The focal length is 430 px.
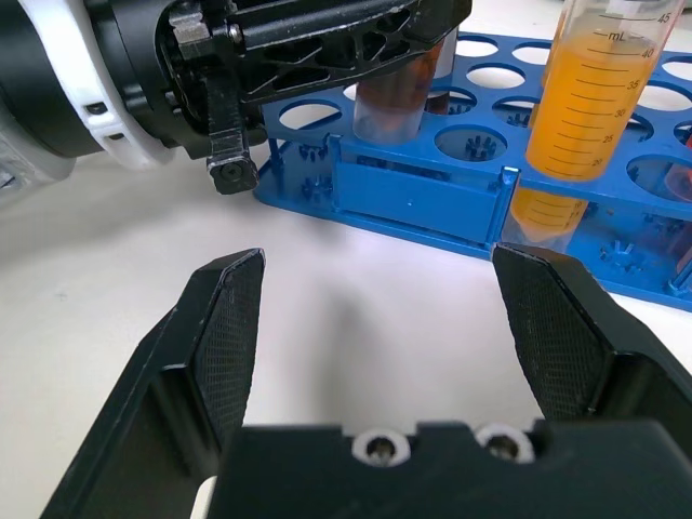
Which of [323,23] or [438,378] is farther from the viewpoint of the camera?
[438,378]

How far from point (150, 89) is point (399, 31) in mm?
72

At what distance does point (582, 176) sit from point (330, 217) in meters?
0.111

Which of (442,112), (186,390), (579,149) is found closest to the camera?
(186,390)

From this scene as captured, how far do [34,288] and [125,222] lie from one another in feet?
0.169

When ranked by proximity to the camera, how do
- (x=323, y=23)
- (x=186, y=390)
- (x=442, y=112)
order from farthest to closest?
(x=442, y=112) > (x=323, y=23) > (x=186, y=390)

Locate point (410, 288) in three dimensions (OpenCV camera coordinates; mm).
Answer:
(30, 13, 186)

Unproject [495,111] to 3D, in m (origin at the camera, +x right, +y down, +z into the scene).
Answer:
(0.075, -0.070, 0.206)

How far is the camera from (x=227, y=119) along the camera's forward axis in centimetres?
11.7

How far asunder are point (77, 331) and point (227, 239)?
75mm

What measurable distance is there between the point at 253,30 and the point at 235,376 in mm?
91

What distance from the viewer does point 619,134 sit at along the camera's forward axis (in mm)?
150

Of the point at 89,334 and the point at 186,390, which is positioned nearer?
the point at 186,390

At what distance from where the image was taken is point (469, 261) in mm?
196

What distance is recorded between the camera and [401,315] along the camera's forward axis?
17.6 centimetres

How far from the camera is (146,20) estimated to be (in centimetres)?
11.4

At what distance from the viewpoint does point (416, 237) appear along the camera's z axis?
0.201 metres

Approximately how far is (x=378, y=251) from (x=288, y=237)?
4.5 cm

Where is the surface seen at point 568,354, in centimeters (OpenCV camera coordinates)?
(3.8, 1.6, 7.1)

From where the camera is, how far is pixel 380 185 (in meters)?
0.189

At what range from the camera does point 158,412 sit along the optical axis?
60 mm

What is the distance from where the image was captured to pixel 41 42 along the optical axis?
0.112 meters

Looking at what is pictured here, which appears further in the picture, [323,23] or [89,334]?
[89,334]
